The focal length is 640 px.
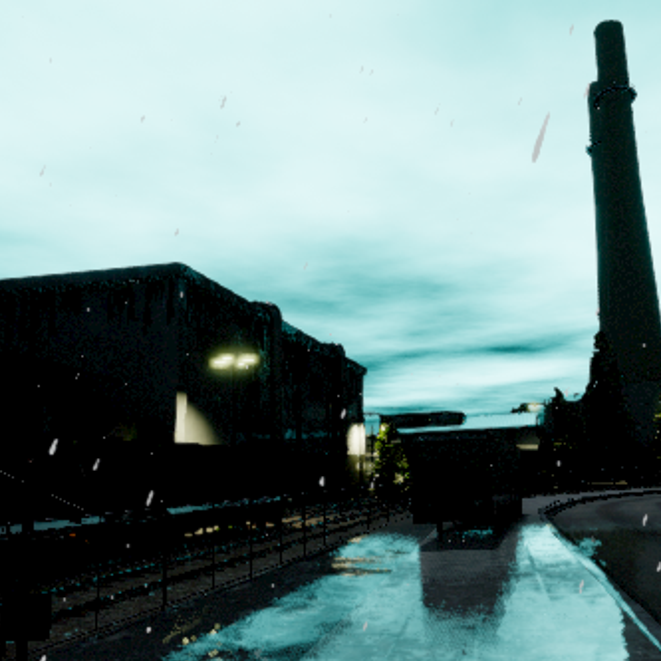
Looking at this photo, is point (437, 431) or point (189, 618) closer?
point (189, 618)

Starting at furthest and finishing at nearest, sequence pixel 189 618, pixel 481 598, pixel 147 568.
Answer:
pixel 147 568
pixel 189 618
pixel 481 598

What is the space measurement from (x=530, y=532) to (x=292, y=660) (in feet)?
51.7

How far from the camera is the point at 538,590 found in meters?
12.3

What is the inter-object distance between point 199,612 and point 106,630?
1929mm

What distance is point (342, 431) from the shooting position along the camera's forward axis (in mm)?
65550

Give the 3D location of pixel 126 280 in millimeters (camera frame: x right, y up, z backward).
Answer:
(-11894, 2713, -42067)

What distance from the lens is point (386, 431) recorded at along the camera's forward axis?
74913mm

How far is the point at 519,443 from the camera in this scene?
73.5 m

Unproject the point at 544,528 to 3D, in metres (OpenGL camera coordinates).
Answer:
(8.92, -8.32, -24.64)

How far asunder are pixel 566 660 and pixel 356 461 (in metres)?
68.1

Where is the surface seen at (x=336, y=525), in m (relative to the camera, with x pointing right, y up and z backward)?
(0.50, -10.46, -33.47)

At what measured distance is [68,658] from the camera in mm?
10851

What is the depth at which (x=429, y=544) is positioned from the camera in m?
21.8

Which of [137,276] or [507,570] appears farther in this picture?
[137,276]

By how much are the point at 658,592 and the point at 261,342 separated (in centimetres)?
4239

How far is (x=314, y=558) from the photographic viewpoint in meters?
22.1

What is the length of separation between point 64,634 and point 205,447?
15008 millimetres

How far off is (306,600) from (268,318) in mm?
38272

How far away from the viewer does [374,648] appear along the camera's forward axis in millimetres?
9125

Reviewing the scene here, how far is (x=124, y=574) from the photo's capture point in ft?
60.0

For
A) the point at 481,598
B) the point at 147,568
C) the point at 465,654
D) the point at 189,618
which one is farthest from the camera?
the point at 147,568

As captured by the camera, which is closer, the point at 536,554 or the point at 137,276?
the point at 536,554
